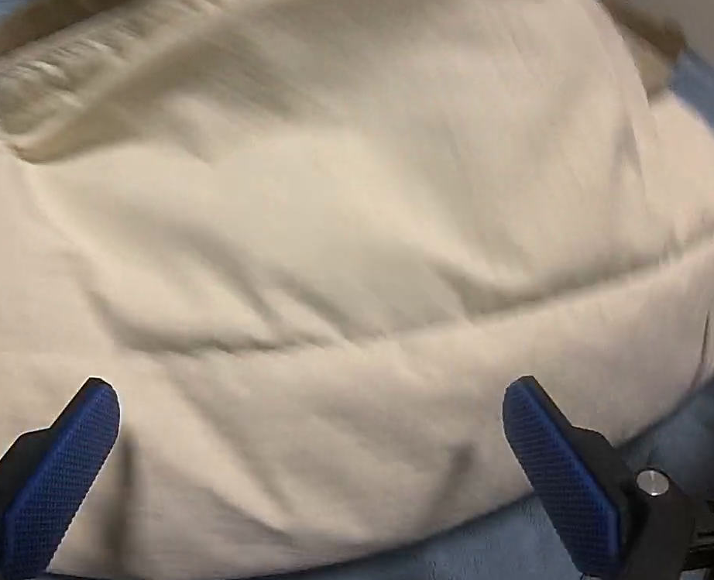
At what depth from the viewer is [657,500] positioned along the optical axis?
0.059 meters

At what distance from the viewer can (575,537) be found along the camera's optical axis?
0.233 feet

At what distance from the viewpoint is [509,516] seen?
170mm

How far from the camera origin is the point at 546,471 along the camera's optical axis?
0.088 m

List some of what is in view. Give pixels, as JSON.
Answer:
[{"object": "large cream padded garment", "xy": [312, 176]}]

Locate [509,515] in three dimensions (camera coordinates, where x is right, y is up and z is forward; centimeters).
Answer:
(6.2, -9.1, 17.0)

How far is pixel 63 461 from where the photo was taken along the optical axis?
0.074 m

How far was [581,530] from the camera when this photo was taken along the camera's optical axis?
0.228 ft

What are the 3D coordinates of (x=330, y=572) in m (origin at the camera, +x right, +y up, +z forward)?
(-0.007, -0.103, 0.151)

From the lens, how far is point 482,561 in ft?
0.521

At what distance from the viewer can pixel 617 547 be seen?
0.186ft
